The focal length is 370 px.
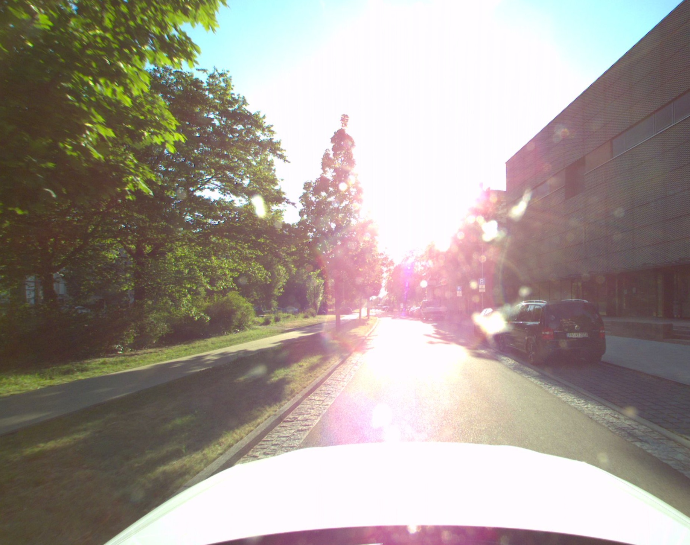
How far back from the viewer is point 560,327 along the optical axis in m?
8.07

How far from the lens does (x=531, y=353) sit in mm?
8641

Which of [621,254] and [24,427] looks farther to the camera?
[621,254]

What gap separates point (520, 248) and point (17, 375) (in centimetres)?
3214

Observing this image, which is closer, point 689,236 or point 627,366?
point 627,366

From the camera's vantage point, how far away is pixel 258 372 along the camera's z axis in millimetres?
9350

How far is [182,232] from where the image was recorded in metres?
8.99

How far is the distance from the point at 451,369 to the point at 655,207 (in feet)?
53.1

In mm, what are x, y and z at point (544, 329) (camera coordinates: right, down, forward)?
(4828, 1340, 8103)

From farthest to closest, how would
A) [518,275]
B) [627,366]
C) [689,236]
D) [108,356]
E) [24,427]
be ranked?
1. [518,275]
2. [689,236]
3. [108,356]
4. [627,366]
5. [24,427]

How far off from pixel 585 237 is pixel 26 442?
26.3 metres

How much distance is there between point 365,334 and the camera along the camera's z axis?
65.9 feet

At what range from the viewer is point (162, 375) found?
9388 mm

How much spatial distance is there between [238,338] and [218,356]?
19.5ft

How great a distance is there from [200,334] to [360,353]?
24.9 feet

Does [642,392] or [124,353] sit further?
[124,353]

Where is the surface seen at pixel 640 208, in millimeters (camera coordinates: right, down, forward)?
(15724, -3434, 17497)

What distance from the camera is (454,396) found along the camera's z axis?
6214 millimetres

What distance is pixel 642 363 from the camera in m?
8.01

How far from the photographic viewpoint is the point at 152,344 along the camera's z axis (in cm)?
1327

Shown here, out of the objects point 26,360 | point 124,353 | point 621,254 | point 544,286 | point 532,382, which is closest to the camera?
point 532,382

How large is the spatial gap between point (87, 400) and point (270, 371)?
3.49 metres

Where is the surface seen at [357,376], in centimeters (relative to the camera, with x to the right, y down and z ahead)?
(36, 254, 893)
